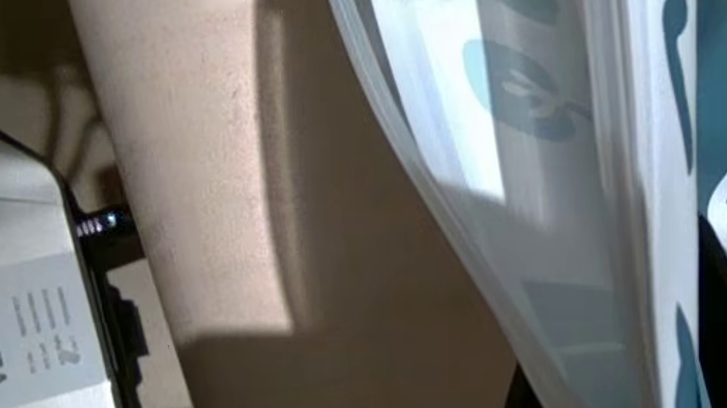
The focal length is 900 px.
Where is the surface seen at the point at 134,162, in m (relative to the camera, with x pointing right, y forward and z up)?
(-0.056, 0.246, 0.010)

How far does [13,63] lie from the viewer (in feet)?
3.406

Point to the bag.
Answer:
[550,91]

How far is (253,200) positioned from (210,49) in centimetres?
3.9

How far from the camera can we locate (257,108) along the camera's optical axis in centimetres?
23.6

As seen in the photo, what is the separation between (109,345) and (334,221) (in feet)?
1.779

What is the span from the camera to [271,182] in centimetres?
23.3

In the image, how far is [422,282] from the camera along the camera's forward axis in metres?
0.232

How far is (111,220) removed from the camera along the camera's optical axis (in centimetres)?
78.7

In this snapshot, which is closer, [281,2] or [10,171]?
[281,2]

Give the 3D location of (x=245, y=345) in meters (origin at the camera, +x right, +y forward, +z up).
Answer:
(-0.027, 0.230, -0.035)

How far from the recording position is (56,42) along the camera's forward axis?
41.24 inches

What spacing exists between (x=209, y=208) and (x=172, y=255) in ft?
0.053

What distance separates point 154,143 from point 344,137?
0.047 meters

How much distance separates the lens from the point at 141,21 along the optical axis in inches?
9.55

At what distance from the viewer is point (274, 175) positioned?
0.766 feet
